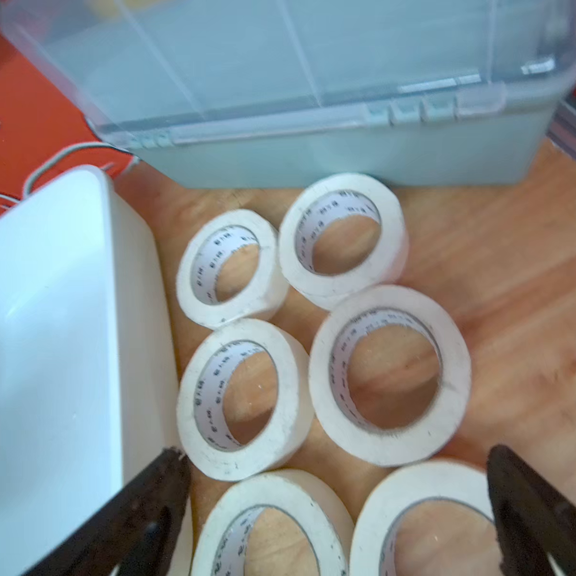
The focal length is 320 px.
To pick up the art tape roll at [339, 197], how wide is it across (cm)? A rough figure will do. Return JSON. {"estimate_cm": 12}
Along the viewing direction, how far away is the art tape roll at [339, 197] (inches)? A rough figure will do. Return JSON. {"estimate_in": 12}
